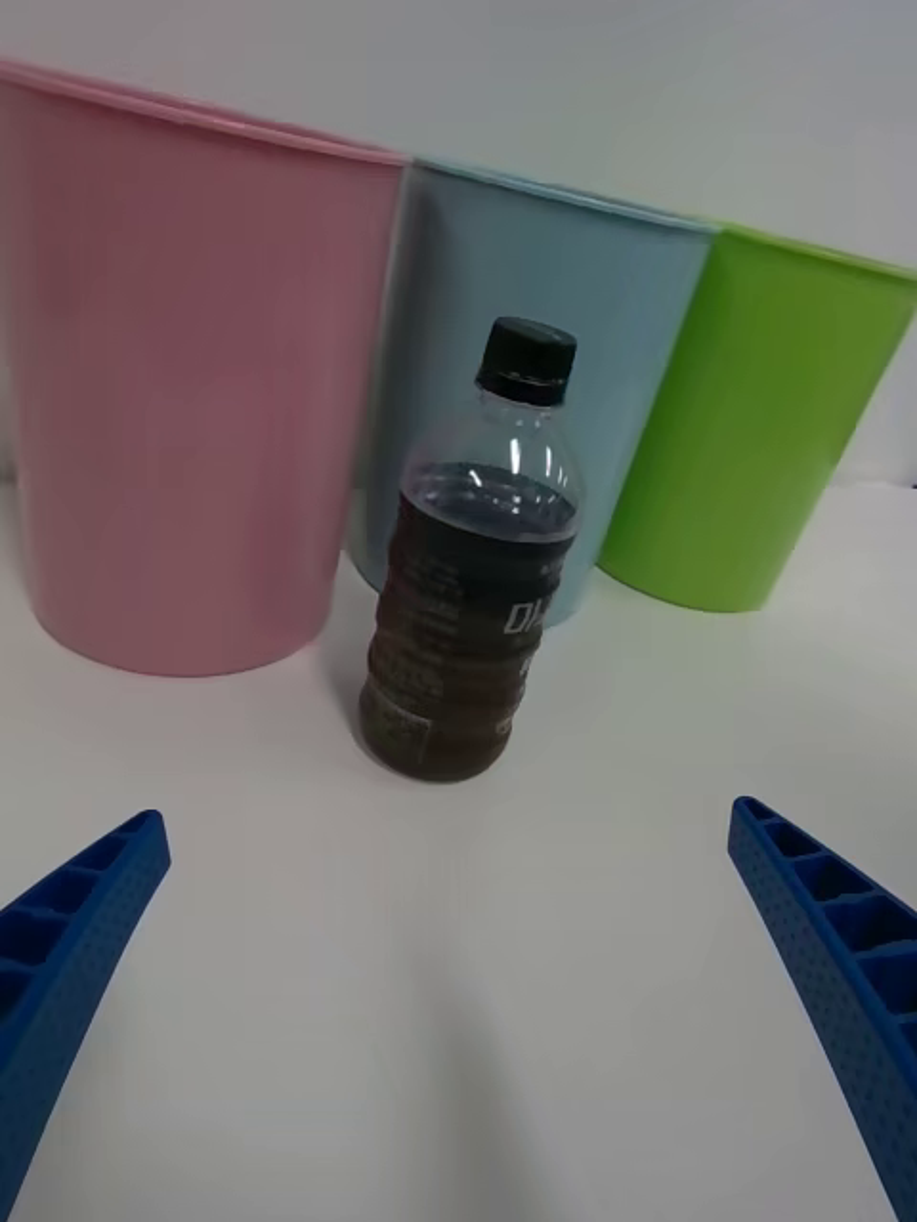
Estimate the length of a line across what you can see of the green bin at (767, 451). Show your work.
Physical size ≈ 22.1 cm
Opposite edges: (690, 607), (824, 251)
Size in pixels = sqrt((824 - 690)^2 + (607 - 251)^2) = 380 px
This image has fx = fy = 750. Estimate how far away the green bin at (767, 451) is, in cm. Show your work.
Depth = focal length * physical size / size in pixels = 750 * 22.1 / 380 = 43.6 cm
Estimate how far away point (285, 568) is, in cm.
34.1
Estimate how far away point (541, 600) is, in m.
0.279
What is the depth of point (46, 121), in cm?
22.9
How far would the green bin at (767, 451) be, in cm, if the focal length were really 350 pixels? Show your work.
Depth = focal length * physical size / size in pixels = 350 * 22.1 / 380 = 20.4 cm
